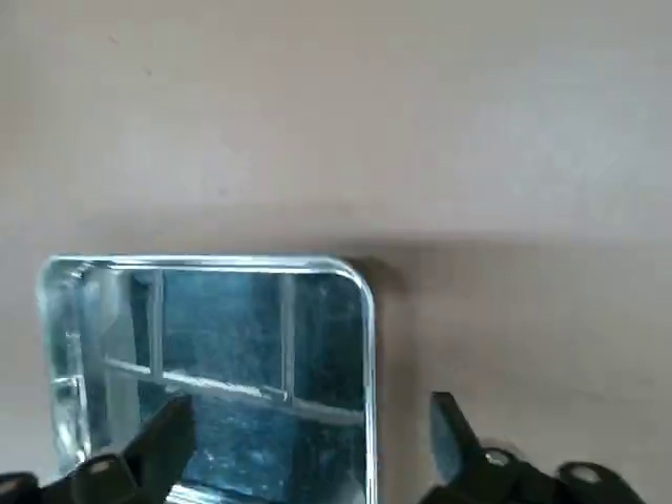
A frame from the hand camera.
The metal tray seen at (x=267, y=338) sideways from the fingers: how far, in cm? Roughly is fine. 4 centimeters left
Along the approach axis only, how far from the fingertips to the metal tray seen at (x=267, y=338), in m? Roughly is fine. roughly 0.11 meters
